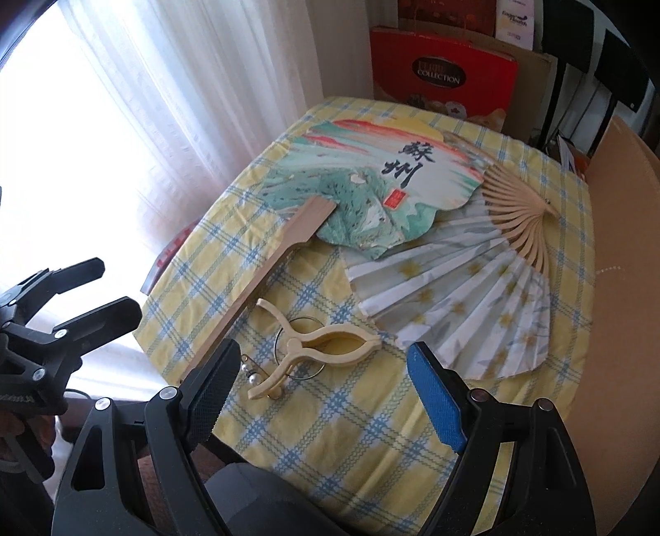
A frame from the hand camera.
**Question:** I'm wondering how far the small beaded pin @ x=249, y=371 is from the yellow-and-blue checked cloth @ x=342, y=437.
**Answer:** 7.4 centimeters.

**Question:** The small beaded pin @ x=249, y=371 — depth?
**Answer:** 15.7 centimeters.

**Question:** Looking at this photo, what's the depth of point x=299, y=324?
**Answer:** 16.8 centimeters.

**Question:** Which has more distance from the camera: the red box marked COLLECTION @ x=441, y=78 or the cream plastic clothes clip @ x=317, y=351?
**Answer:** The red box marked COLLECTION.

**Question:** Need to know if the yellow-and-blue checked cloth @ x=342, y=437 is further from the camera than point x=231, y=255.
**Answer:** No.

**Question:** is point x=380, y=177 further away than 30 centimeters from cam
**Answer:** No.

